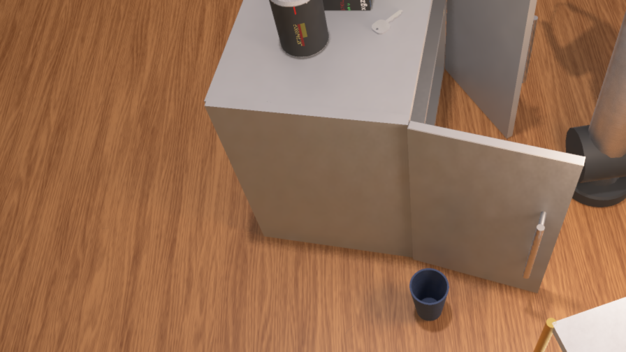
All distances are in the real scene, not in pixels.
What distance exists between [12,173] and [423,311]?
978 mm

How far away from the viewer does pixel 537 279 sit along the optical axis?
3.693 ft

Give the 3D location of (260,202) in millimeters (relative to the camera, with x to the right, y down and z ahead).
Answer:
(-95, 47, 1191)

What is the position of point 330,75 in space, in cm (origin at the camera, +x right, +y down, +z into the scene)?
(2.6, -14.6, 96.1)

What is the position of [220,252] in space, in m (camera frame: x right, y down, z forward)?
(-0.184, 0.152, 1.311)

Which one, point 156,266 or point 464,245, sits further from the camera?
point 156,266

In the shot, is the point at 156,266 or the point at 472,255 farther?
the point at 156,266

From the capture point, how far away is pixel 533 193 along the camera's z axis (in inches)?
35.93

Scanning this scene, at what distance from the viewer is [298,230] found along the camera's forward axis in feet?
4.126

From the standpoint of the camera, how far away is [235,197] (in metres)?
1.376

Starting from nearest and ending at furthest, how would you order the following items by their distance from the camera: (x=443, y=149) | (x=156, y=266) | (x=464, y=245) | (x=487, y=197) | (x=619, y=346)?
(x=619, y=346) < (x=443, y=149) < (x=487, y=197) < (x=464, y=245) < (x=156, y=266)

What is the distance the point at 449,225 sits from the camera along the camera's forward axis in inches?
42.45

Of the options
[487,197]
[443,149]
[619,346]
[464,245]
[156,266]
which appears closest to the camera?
[619,346]

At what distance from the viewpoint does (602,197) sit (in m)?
1.215

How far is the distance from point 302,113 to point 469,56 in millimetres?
541

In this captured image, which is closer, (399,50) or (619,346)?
(619,346)

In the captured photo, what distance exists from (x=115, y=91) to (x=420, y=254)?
2.778 feet

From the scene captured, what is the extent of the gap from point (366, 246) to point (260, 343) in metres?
0.265

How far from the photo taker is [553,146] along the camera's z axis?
1.329 meters

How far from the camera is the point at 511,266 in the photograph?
111.9cm

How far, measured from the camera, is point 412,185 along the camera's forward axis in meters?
1.013

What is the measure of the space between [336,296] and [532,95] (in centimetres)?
60.6

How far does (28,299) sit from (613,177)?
1142 millimetres
